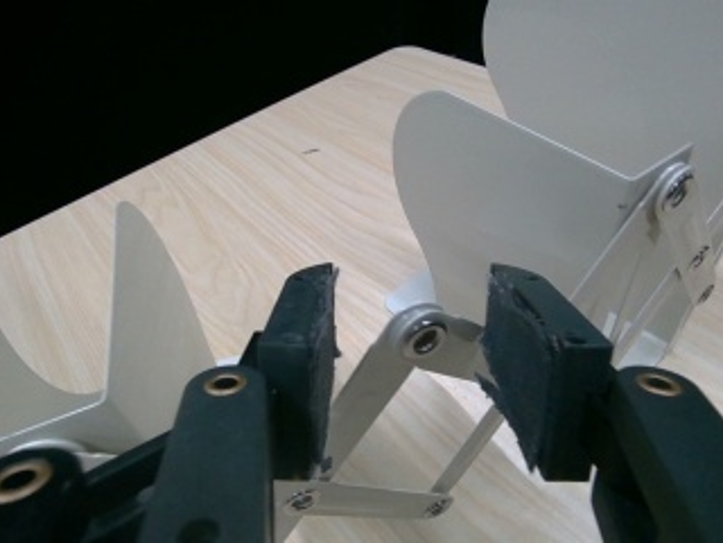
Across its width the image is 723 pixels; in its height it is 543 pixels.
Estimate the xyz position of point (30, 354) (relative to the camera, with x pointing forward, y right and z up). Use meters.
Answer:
(0.314, -0.211, -0.053)

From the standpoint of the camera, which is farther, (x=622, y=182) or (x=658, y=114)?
(x=658, y=114)

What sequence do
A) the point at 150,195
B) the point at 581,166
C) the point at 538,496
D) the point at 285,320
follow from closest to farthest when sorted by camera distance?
the point at 285,320 < the point at 581,166 < the point at 538,496 < the point at 150,195

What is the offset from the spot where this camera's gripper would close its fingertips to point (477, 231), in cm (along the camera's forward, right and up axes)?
(5.7, 3.0, 2.0)

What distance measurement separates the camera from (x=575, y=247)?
12.2 cm

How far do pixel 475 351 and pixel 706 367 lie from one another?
0.21 m

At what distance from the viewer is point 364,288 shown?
31.3 cm

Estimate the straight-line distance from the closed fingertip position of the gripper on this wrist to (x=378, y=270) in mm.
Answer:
211

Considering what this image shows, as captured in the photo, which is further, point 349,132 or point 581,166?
point 349,132

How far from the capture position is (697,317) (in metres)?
0.26

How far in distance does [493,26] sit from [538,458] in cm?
19.1

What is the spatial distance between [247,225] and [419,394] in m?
0.20

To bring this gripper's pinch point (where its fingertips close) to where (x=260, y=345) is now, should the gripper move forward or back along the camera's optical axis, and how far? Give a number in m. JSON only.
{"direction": "back", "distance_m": 0.040}

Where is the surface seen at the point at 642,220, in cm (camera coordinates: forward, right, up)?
(10.8, 6.3, 1.1)

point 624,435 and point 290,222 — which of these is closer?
point 624,435

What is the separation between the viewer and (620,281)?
0.13 metres

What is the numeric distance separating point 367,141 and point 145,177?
20.5cm

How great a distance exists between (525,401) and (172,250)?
0.34 meters

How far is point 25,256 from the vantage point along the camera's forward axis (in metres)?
0.39

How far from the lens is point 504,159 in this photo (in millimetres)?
130

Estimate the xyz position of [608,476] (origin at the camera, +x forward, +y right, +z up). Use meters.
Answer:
(0.069, 0.035, -0.029)

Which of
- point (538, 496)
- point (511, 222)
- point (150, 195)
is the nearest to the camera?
point (511, 222)

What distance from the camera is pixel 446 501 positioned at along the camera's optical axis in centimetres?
16.5

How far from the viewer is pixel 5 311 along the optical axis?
34.6cm

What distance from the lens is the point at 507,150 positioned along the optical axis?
0.13 meters

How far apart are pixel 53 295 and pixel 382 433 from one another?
0.26m

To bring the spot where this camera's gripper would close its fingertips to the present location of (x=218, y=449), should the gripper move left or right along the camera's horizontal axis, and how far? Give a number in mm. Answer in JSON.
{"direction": "left", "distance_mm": 27}
